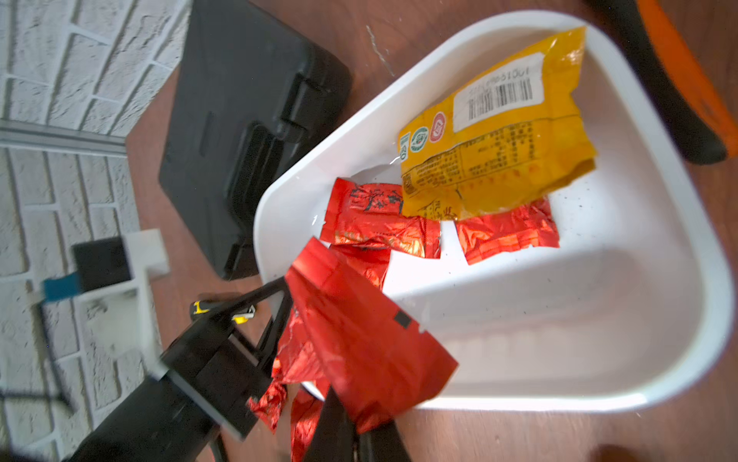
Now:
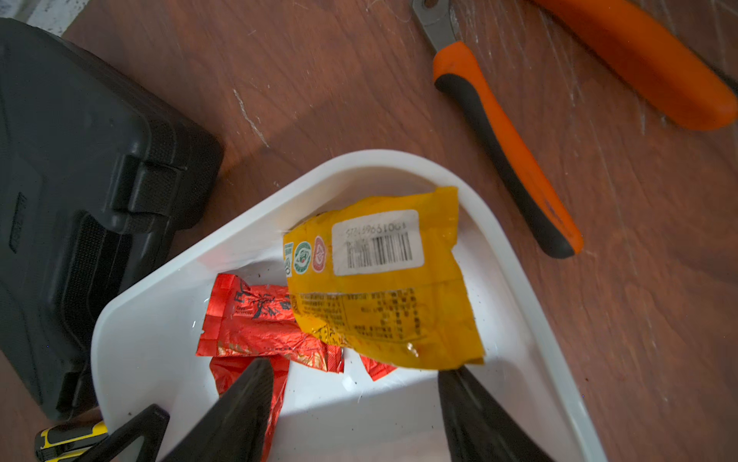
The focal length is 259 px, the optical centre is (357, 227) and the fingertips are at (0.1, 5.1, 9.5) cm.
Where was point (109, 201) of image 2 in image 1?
[278, 112]
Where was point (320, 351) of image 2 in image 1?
[420, 239]
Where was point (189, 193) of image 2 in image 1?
[327, 115]
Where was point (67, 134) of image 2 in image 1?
[249, 62]
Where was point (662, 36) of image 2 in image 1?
out of view
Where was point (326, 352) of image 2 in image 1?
[425, 242]
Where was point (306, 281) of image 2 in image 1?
[422, 155]
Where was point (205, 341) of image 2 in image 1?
[325, 230]
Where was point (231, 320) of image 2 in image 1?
[347, 212]
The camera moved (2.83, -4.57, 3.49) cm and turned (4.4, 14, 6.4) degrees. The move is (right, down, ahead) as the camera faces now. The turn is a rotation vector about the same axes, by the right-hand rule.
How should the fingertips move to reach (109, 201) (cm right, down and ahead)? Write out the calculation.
Same point in image 1: (278, 112)
Lens distortion: small
With the camera's turn undone = (278, 112) rotated by (-4.4, -14, -6.4) degrees = (193, 137)
Parallax in x = 193 - 109 = 84 px
Pixels from centre = 193 - 357 = -164 px
Depth = (focal length * move right - pixels from centre * move ahead) / parallax = (259 * 2.83 - (-164) * 3.49) / 84 = (732.97 - (-572.36)) / 84 = 1305.33 / 84 = 15.5 cm
Right of the camera ≈ -14.9 cm
Down from the camera ≈ -1.4 cm
Offset = (right, down, depth) - fingertips = (-14.9, -1.4, 15.5) - (0.1, 5.1, 9.5) = (-15.0, -6.5, 6.0) cm
Between the fingers? no
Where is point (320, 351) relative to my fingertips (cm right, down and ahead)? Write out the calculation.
Same point in image 1: (420, 239)
Lens distortion: small, but non-square pixels can throw off triangulation
Estimated depth ≈ 15.9 cm
Right of the camera ≈ -2.3 cm
Down from the camera ≈ 7.1 cm
Offset = (right, down, depth) - fingertips = (-2.3, 7.1, 15.9) - (0.1, 5.1, 9.5) = (-2.4, 2.0, 6.4) cm
Between the fingers? no
